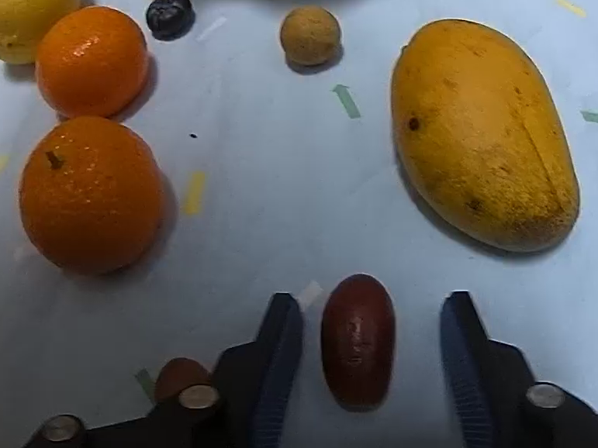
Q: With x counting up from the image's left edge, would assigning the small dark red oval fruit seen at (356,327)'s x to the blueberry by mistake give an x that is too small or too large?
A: too large
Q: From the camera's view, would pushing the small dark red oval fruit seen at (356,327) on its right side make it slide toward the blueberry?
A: yes
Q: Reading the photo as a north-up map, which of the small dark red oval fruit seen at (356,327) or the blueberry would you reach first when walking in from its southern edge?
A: the small dark red oval fruit
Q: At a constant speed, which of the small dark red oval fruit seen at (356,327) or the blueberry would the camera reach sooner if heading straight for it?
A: the small dark red oval fruit
